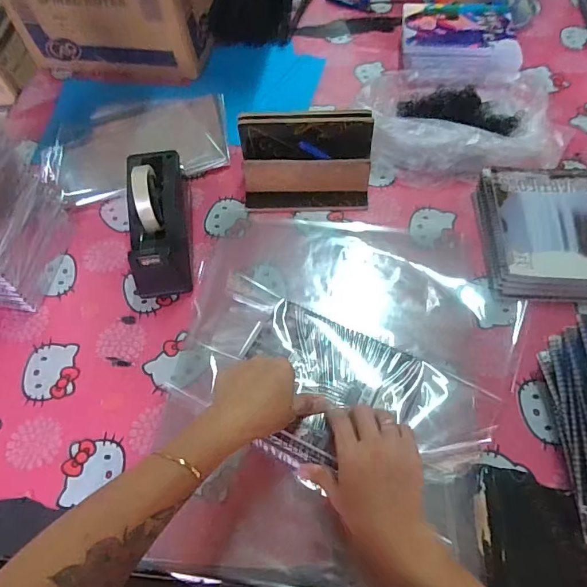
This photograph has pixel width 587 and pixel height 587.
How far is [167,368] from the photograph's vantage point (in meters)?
0.60

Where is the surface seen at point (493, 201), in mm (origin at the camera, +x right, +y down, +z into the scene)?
(291, -134, 664)

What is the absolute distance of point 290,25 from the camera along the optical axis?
1.00 meters

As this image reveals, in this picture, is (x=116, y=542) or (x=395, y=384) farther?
(x=395, y=384)

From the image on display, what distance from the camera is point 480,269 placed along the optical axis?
66.0 centimetres

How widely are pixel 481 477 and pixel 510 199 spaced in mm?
390

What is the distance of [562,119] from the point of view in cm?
84.4

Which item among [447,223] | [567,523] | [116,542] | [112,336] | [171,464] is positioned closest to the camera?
[116,542]

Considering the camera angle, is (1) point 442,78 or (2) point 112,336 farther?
(1) point 442,78

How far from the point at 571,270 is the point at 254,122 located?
1.579 feet

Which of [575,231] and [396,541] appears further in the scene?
[575,231]

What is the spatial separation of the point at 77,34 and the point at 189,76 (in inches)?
8.54

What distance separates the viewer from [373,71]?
0.91 m

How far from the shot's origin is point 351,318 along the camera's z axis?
64.0 centimetres

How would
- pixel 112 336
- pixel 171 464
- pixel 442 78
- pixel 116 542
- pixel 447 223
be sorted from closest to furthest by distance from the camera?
pixel 116 542 → pixel 171 464 → pixel 112 336 → pixel 447 223 → pixel 442 78

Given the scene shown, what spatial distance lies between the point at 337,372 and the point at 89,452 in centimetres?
31.5

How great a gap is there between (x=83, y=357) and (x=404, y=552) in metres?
0.46

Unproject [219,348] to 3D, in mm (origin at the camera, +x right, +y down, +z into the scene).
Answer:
(-100, 75, 618)

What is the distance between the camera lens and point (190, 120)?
867 millimetres

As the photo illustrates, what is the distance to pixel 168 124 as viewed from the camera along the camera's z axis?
862 mm

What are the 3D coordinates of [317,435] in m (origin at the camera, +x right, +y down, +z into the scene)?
(0.026, 0.154, 0.496)

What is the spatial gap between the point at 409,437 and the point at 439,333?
20.8 centimetres

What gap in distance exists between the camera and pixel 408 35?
2.840 ft
